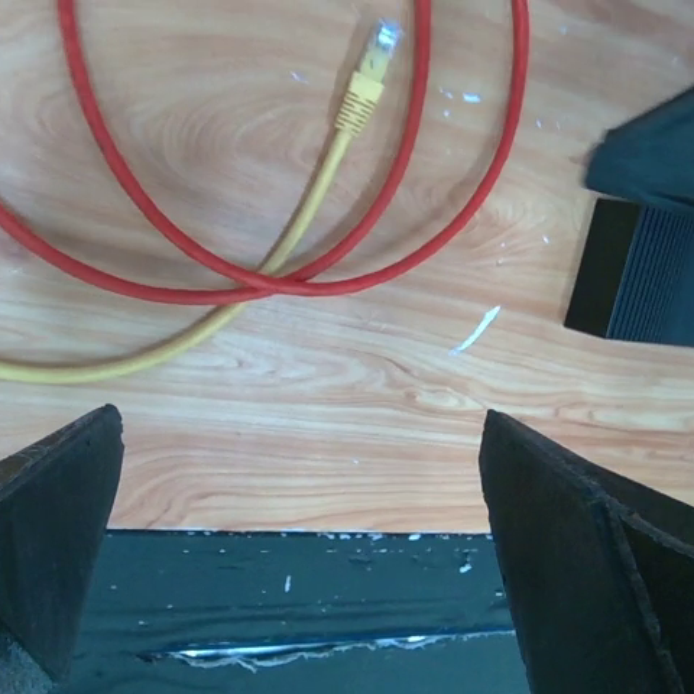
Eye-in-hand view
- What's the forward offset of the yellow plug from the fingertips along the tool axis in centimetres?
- 15.7 centimeters
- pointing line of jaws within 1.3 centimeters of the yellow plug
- no
